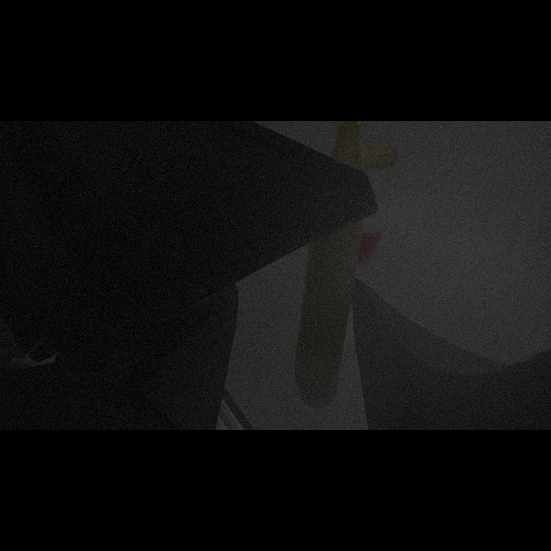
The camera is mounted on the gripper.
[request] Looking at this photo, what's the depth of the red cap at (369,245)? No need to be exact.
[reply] Roughly 40 centimetres.
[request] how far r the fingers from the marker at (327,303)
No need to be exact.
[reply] Roughly 3 centimetres.
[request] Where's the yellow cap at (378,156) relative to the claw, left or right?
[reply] Right.
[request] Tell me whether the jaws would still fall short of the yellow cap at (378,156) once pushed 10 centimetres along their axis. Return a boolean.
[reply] True
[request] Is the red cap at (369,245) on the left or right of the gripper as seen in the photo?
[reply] Right.
